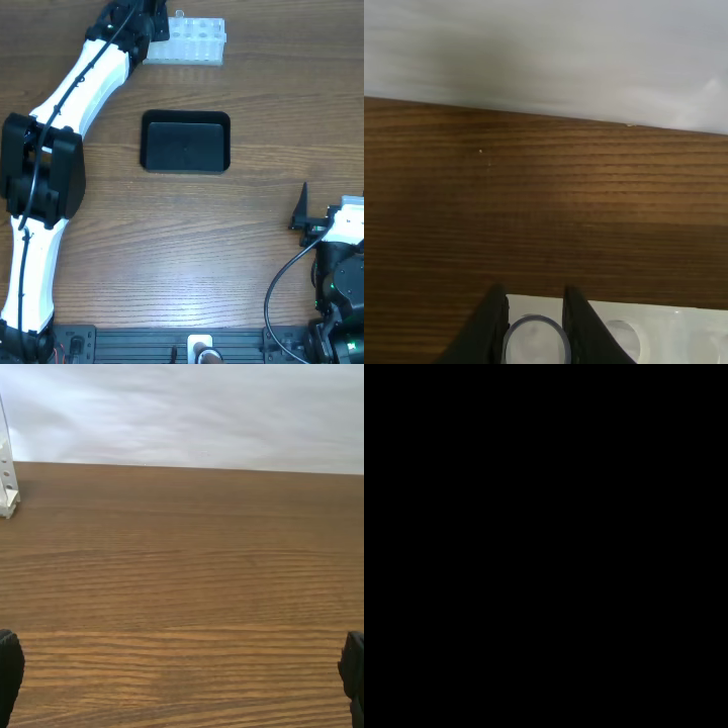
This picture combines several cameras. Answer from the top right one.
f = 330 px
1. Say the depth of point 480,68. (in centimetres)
21.8
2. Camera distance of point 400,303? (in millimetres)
192
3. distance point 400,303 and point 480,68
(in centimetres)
15.7
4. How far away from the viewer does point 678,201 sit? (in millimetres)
242
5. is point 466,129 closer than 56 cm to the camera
Yep.
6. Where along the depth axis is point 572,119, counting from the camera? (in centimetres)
25.8
